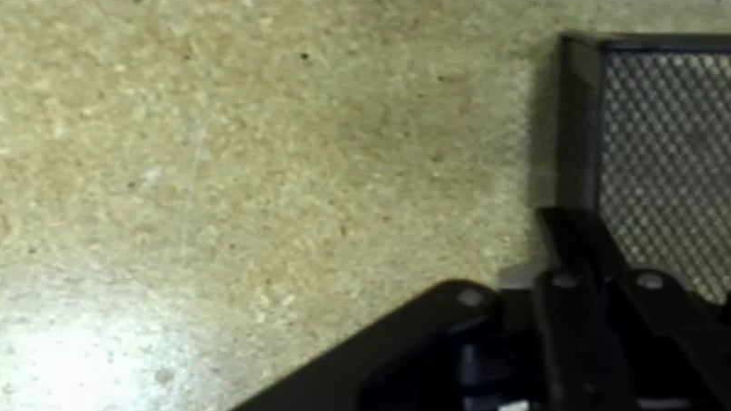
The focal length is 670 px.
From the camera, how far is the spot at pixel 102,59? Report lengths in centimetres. 16.4 centimetres
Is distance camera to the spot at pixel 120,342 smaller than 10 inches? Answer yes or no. Yes
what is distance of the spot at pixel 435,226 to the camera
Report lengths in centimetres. 19.1 centimetres
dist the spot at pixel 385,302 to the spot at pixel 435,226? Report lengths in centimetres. 2.6 centimetres
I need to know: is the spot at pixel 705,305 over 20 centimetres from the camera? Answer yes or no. No
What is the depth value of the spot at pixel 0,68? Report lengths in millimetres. 162 millimetres
